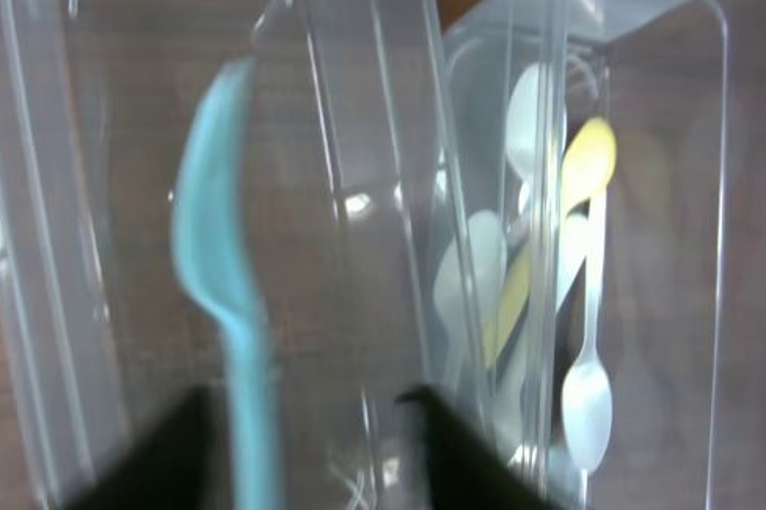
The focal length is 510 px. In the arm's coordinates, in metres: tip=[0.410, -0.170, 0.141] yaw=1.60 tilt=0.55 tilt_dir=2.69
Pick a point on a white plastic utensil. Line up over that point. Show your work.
White plastic utensil: at (487, 244)
Spot straight below the gripper: (228, 308)
Error right in the picture ≈ 0.131 m
Error up in the picture ≈ 0.031 m
Picture right, in the arm's axes = (cos(yaw), sin(yaw)) = (cos(1.60), sin(1.60)) = (-0.029, 1.000)
Picture up, in the arm's axes = (-sin(yaw), cos(yaw)) = (-1.000, -0.029)
Move = error right * picture right + error up * picture up = 0.131 * (-0.029, 1.000) + 0.031 * (-1.000, -0.029) = (-0.035, 0.130) m
Goal = tip + move = (0.410, -0.170) + (-0.035, 0.130) = (0.375, -0.040) m
Distance to move = sqrt((-0.035)^2 + 0.130^2) = 0.135 m
Lined up before the move (within 0.02 m)? 0.135 >= 0.02, so no
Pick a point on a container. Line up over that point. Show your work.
Container: at (658, 76)
Spot straight below the gripper: (228, 308)
Error right in the picture ≈ 0.262 m
Error up in the picture ≈ 0.136 m
Picture right, in the arm's axes = (cos(yaw), sin(yaw)) = (cos(1.60), sin(1.60)) = (-0.029, 1.000)
Picture up, in the arm's axes = (-sin(yaw), cos(yaw)) = (-1.000, -0.029)
Move = error right * picture right + error up * picture up = 0.262 * (-0.029, 1.000) + 0.136 * (-1.000, -0.029) = (-0.144, 0.258) m
Goal = tip + move = (0.410, -0.170) + (-0.144, 0.258) = (0.266, 0.088) m
Distance to move = sqrt((-0.144)^2 + 0.258^2) = 0.295 m
Lined up before the move (within 0.02 m)? 0.295 >= 0.02, so no
